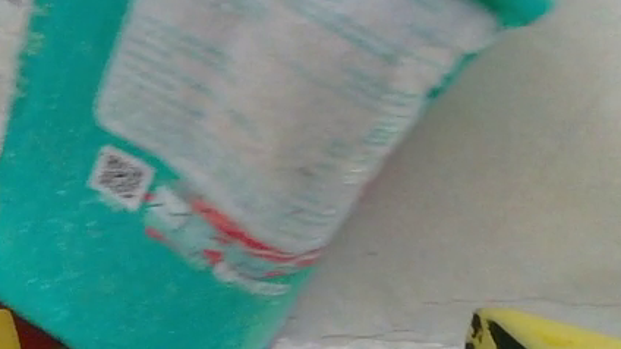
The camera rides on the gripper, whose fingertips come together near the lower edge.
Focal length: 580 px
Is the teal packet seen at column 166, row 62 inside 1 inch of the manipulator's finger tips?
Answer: No.
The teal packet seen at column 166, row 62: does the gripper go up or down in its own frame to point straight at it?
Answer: Up.
